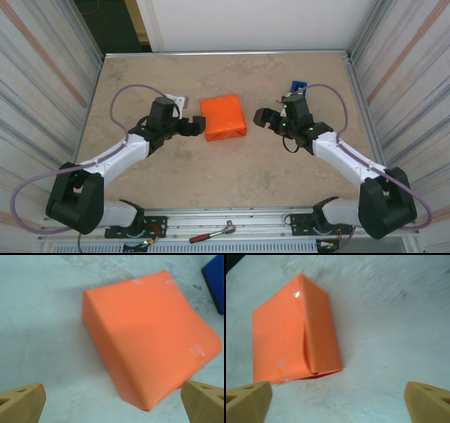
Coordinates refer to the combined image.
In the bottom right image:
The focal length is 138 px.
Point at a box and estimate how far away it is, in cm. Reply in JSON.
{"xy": [289, 335], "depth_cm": 20.0}
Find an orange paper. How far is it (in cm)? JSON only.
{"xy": [318, 325], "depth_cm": 20.8}
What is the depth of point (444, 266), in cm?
17.0
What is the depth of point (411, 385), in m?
0.087
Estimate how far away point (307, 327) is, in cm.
18.8
